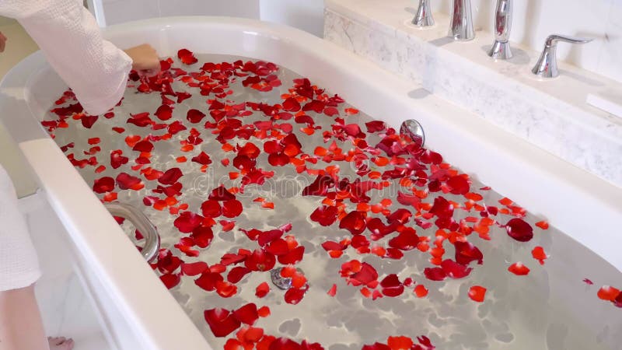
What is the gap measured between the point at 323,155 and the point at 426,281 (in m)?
0.54

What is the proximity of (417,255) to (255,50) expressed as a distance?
112cm

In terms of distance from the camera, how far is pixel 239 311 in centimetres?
131

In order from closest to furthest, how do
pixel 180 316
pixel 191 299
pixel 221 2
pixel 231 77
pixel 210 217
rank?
pixel 180 316
pixel 191 299
pixel 210 217
pixel 231 77
pixel 221 2

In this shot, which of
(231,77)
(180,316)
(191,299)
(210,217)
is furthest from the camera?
(231,77)

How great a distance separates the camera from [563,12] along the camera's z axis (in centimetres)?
152

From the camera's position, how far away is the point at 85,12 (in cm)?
133

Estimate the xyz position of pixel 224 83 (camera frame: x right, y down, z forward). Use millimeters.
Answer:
(-299, -315, 2139)

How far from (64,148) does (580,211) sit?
1.40 m

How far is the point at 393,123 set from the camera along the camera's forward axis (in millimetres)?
1802

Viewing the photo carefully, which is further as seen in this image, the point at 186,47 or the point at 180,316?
the point at 186,47

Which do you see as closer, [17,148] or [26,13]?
[26,13]

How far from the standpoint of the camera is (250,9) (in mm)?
2945

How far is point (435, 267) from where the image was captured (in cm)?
142

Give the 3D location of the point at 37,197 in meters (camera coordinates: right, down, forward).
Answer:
(-0.76, 0.06, 1.72)

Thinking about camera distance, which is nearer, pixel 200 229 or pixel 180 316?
pixel 180 316

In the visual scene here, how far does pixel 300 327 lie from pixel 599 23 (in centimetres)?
97

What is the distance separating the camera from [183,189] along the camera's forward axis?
1710mm

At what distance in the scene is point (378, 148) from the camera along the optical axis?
1.77 metres

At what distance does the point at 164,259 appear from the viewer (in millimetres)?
1450

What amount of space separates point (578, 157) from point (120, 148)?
1.27 metres

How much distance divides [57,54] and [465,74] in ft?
3.28

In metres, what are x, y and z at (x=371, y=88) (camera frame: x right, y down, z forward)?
(0.18, -0.26, 1.86)
